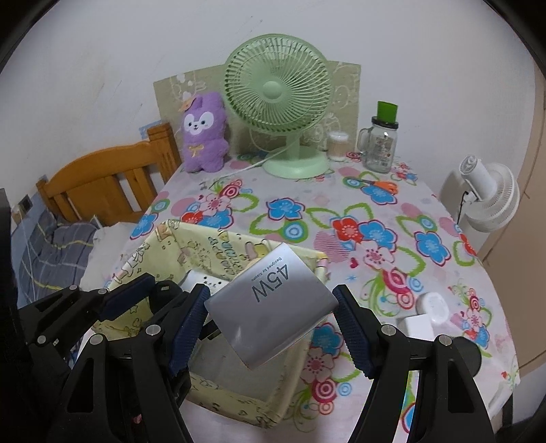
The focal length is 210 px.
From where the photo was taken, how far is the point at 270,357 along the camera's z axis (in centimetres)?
8.6

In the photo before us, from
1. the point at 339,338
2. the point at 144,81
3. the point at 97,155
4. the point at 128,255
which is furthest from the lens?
the point at 97,155

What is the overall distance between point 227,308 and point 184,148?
20.80 inches

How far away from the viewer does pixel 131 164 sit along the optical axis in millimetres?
585

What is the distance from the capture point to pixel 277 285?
0.100 metres

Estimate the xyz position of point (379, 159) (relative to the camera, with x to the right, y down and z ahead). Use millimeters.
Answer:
(271, -163, 474)

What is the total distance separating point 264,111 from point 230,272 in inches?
11.62

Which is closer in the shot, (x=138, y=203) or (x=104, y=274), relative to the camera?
(x=104, y=274)

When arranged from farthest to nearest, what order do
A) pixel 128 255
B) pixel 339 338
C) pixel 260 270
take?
pixel 128 255, pixel 339 338, pixel 260 270

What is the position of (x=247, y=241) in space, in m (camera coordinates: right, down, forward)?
(-0.025, 0.020, 0.206)

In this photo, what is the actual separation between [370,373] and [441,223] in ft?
1.418

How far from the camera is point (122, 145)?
57.4cm

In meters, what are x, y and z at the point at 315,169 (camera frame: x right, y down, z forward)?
(0.101, -0.126, 0.486)

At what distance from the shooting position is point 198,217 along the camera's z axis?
39.6 centimetres

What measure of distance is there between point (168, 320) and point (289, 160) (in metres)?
0.482

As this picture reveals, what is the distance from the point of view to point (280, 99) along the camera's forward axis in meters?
0.332

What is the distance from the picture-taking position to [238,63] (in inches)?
12.15

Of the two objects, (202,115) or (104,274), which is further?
(202,115)

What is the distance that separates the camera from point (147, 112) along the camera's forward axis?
1.688ft

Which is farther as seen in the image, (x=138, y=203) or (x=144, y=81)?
(x=138, y=203)

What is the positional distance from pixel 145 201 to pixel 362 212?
0.729 meters

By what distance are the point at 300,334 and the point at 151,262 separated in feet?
0.656

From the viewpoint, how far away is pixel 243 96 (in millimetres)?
350
